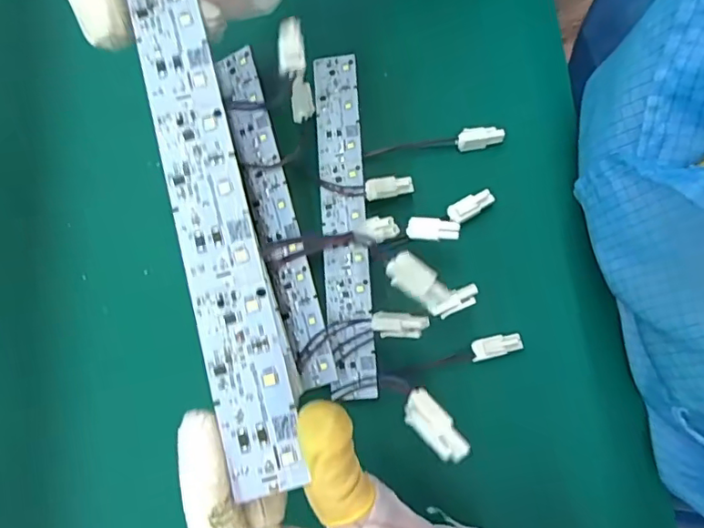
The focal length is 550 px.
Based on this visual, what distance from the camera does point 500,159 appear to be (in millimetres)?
326

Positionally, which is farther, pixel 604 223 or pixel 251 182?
pixel 251 182

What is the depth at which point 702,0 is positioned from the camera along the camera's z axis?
203mm

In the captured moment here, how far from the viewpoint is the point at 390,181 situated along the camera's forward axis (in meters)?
0.305

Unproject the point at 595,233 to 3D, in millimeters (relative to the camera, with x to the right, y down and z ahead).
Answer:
(114, -14, 262)

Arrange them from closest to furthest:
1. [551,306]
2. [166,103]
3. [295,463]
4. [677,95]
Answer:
[295,463]
[166,103]
[677,95]
[551,306]

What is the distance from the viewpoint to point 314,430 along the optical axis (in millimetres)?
157

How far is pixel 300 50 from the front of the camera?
9.33 inches

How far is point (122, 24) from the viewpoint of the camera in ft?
0.659

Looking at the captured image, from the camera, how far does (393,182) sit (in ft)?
1.000

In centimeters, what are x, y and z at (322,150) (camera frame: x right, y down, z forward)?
(-1.7, -6.4, 31.6)

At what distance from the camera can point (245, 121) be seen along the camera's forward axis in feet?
1.027

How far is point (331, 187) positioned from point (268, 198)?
35 mm

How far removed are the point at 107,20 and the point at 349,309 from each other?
0.168 meters

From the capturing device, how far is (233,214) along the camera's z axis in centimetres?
18.2

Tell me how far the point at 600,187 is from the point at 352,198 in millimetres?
123

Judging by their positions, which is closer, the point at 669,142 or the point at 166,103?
the point at 166,103

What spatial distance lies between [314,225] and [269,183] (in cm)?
3.4

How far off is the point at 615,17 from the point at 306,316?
0.299 meters

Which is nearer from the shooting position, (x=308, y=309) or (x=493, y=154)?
(x=308, y=309)

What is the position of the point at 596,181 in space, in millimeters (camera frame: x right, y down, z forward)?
(110, -37, 252)

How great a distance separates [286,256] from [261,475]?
0.486ft

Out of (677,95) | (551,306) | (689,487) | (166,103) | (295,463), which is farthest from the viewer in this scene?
(551,306)
